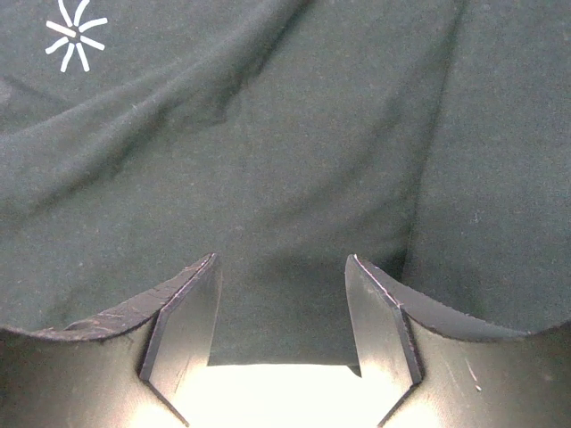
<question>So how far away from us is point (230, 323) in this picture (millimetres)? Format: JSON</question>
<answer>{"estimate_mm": 211}</answer>
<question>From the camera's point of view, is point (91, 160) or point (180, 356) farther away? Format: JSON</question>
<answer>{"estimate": "point (91, 160)"}</answer>
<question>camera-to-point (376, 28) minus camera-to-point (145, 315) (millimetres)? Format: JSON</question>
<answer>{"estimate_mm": 109}</answer>
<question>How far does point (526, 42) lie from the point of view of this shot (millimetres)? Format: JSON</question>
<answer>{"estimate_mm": 176}</answer>
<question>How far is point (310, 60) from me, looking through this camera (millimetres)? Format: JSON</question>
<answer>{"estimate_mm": 198}</answer>
